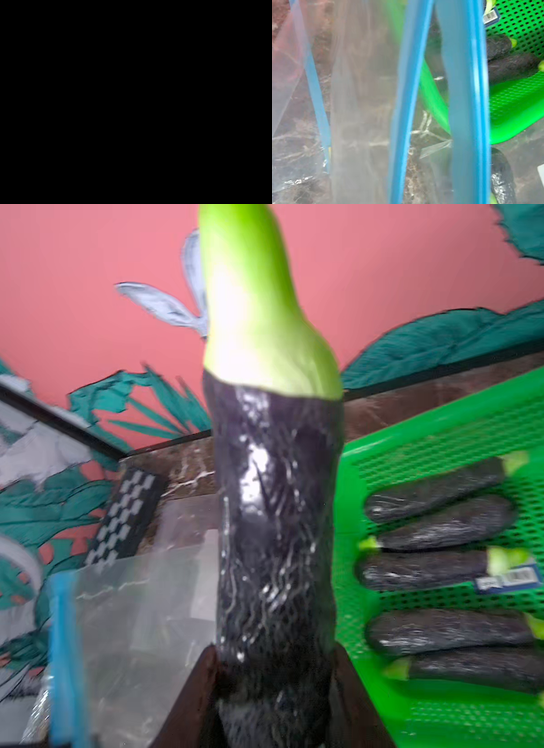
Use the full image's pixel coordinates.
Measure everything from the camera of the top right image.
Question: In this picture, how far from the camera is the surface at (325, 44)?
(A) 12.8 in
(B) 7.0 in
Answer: (A)

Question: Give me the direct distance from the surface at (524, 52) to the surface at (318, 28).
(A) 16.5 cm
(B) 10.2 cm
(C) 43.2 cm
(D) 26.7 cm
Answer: (D)

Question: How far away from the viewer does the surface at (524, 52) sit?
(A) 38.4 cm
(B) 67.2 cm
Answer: (A)

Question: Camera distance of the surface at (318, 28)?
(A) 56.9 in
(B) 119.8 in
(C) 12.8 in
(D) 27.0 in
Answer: (C)

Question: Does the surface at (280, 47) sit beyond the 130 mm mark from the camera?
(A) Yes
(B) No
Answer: (A)

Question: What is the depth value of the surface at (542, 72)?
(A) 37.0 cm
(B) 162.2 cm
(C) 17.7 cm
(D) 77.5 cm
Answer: (A)

